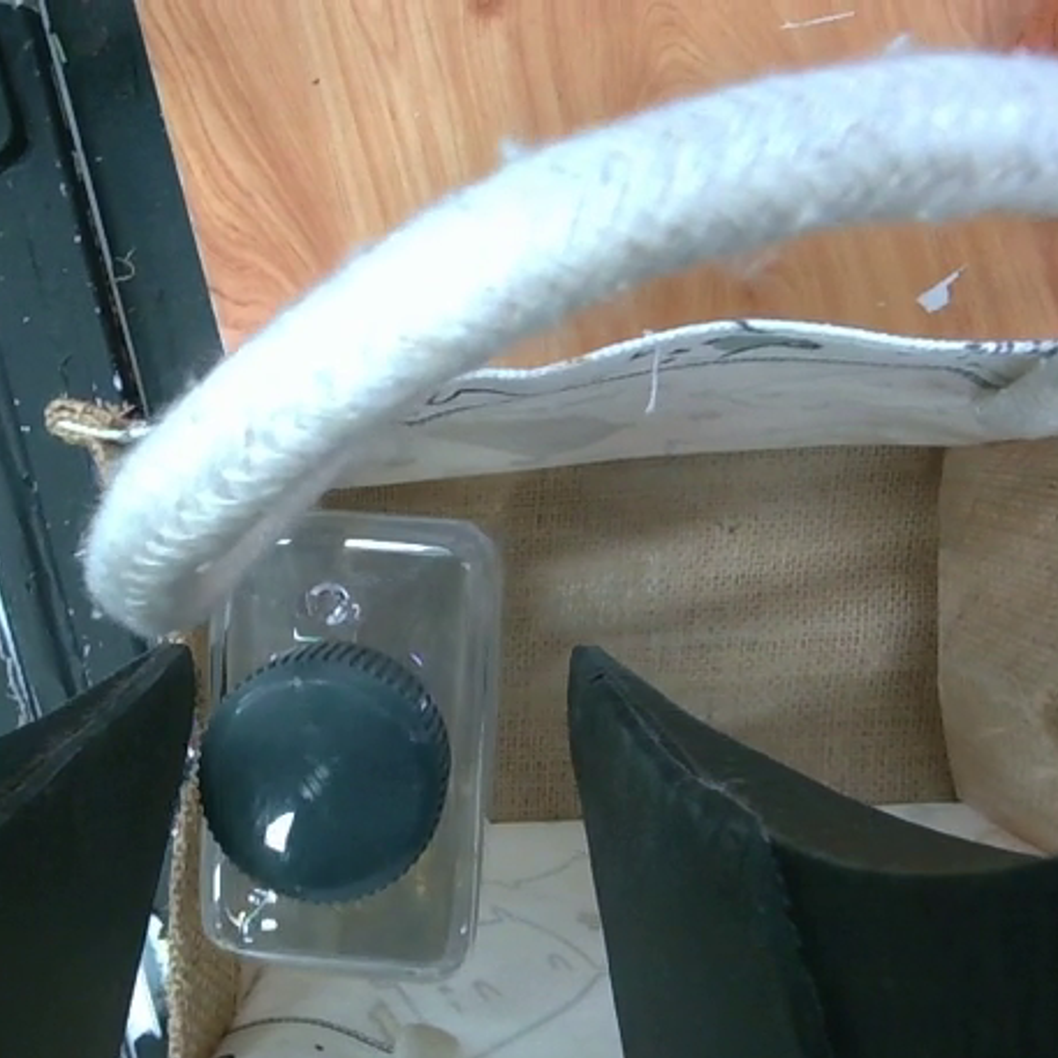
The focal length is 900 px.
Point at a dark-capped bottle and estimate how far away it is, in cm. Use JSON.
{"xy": [325, 776], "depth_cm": 12.0}
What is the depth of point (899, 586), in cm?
27.9
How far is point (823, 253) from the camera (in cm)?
28.3
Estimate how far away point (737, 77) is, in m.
0.284
